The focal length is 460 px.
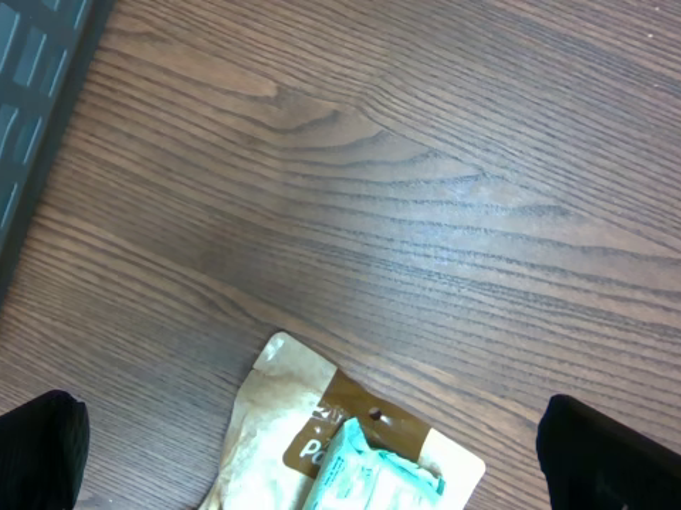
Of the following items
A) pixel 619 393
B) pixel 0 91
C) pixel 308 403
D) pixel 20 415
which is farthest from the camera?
pixel 619 393

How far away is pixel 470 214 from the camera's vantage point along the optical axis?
277 millimetres

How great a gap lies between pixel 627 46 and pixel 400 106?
13.4 centimetres

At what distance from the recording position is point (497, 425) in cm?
28.7

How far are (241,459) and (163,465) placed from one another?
0.064m

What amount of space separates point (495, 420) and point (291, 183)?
0.189 metres

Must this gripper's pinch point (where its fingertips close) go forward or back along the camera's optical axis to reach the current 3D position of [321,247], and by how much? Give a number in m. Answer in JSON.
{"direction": "forward", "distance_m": 0.179}

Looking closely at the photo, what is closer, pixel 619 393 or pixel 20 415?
pixel 20 415

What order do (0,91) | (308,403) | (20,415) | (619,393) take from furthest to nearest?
1. (619,393)
2. (308,403)
3. (0,91)
4. (20,415)

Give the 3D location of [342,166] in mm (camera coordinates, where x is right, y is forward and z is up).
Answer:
(1, 272, 52)

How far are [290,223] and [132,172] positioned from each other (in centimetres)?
9.9

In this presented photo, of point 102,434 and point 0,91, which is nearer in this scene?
point 0,91

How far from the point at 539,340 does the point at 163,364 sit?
228 millimetres

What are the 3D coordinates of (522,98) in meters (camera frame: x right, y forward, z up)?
(0.105, 0.275, 0.091)

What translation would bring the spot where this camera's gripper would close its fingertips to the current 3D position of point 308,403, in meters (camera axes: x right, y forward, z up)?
(-0.010, 0.168, -0.051)

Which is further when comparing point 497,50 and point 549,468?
point 497,50

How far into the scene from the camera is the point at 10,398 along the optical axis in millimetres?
272

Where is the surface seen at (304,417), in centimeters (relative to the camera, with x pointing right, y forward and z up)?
(-2.1, 26.0, -9.2)

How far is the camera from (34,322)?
269mm

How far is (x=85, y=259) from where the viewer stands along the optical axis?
26.8 centimetres

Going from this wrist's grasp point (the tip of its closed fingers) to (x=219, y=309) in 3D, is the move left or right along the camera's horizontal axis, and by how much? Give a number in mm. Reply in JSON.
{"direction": "left", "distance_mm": 65}

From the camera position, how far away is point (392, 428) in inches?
10.87

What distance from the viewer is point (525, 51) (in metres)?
0.273

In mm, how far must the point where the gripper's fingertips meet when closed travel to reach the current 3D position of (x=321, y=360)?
183

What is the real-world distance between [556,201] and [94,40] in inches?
11.19

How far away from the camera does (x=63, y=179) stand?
0.864 feet

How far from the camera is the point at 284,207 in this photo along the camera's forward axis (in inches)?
10.69
